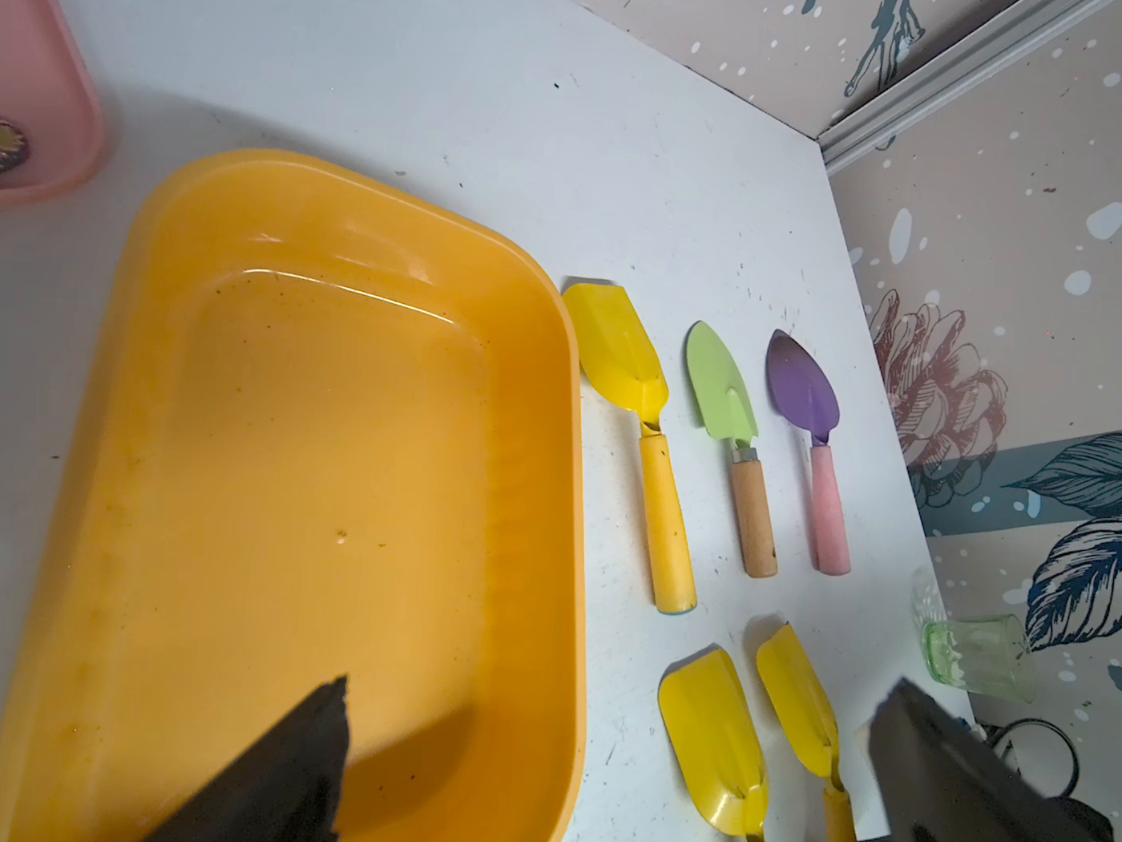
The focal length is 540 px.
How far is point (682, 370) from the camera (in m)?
0.416
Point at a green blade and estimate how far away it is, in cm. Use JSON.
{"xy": [725, 406], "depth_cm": 41.9}
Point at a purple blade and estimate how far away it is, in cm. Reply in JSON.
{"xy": [795, 377], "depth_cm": 49.0}
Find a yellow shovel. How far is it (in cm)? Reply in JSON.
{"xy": [795, 691], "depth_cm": 36.4}
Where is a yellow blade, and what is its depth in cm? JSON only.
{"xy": [619, 357], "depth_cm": 33.3}
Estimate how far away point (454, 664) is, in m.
0.247
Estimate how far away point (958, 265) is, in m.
0.670
